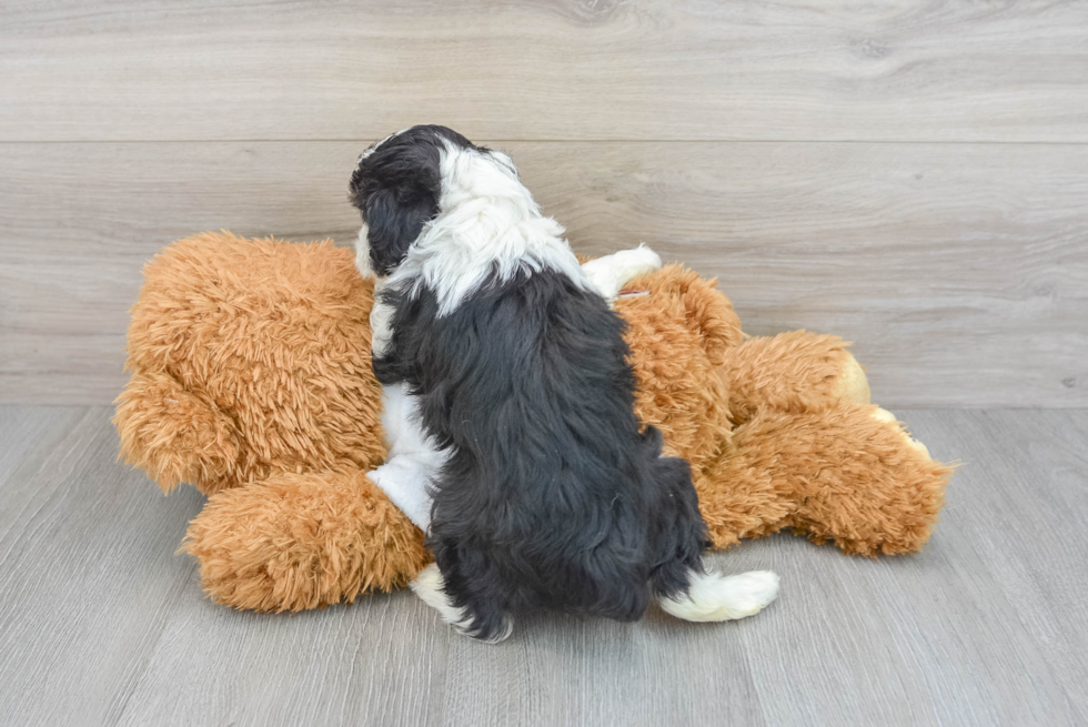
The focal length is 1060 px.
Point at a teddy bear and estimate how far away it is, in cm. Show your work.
Location: (320, 418)
Edges: (120, 405), (946, 465)
Size in the image = √((946 - 120)² + (465 - 405)²) = 828 px
Actual size ≈ 51.8 cm
Distance = focal length × actual size / size in the image = 1060 × 51.8 / 828 = 66.3 cm
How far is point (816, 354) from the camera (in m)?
0.751
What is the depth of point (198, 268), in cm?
66.9
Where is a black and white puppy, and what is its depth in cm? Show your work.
Location: (520, 405)
Edges: (395, 134), (626, 618)
Size in the image = √((626 - 395)² + (618 - 134)²) = 536 px
Actual size ≈ 29.9 cm
Distance = focal length × actual size / size in the image = 1060 × 29.9 / 536 = 59.1 cm
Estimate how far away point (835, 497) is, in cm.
69.0
